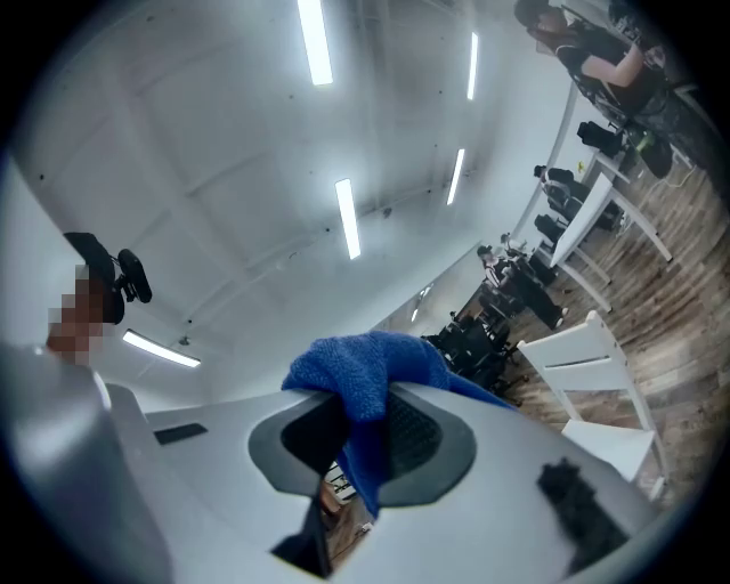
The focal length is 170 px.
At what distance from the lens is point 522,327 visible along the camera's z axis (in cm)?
288.6

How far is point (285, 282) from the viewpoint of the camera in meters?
3.29

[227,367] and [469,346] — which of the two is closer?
[469,346]

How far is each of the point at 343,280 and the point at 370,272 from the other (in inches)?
25.95

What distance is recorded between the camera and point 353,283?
396.1 centimetres

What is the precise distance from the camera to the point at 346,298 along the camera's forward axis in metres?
3.78

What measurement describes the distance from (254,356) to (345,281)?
2.66m

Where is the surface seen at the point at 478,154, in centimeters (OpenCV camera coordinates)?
(274.4, -346.1, 312.0)

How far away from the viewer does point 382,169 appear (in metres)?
2.68

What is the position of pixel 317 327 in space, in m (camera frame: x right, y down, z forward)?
(-1.058, 0.723, 3.480)

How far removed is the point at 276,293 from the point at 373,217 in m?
2.55

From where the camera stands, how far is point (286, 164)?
1922 mm

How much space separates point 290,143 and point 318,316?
312.6 centimetres

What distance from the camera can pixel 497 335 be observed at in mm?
2341

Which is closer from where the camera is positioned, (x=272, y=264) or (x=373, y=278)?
(x=272, y=264)

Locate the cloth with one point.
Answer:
[366, 376]

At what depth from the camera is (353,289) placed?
12.773 feet

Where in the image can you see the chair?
[587, 353]
